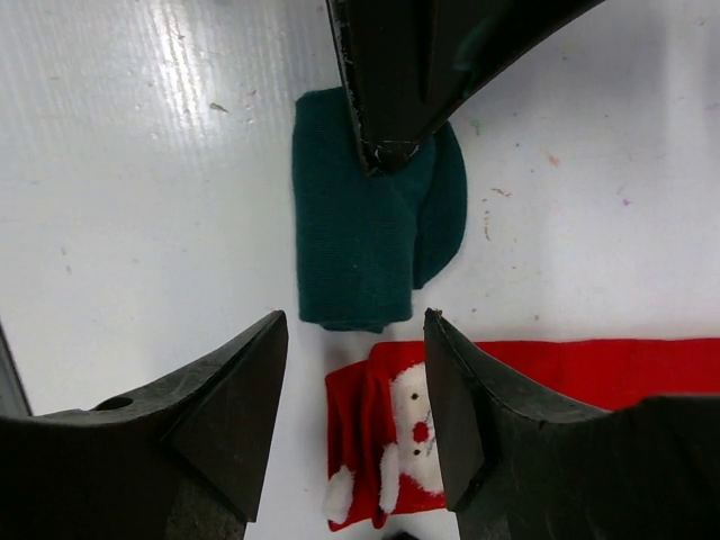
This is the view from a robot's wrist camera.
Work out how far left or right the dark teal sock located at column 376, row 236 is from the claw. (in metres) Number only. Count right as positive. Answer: 0.008
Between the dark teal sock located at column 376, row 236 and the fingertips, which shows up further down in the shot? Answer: the fingertips
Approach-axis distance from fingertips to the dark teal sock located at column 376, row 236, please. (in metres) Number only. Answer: 0.031
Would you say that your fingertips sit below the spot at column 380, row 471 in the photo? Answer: no
